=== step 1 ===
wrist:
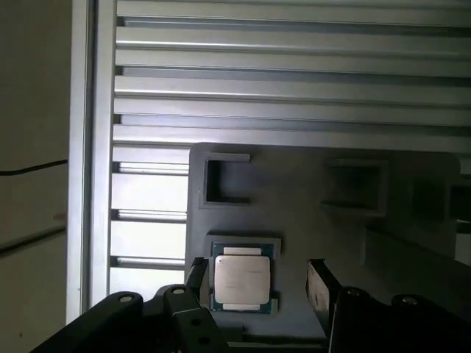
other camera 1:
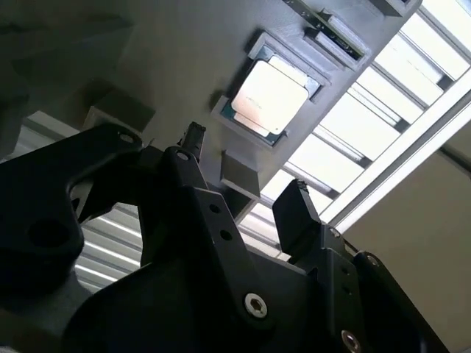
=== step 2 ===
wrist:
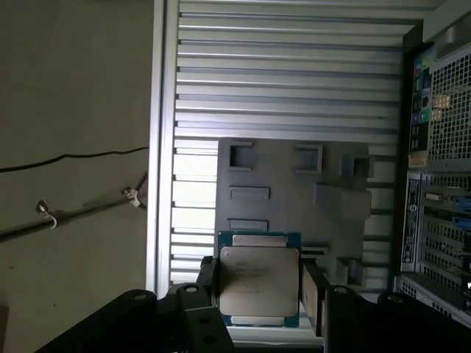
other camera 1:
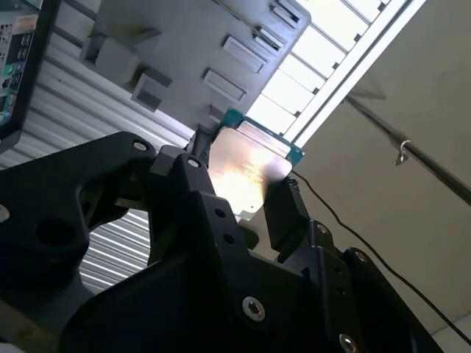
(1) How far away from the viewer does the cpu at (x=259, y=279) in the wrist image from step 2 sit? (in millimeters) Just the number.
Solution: 157
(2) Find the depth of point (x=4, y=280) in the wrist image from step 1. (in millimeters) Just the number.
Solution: 1081
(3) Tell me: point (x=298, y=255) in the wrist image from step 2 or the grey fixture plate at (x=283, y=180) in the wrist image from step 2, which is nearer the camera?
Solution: point (x=298, y=255) in the wrist image from step 2
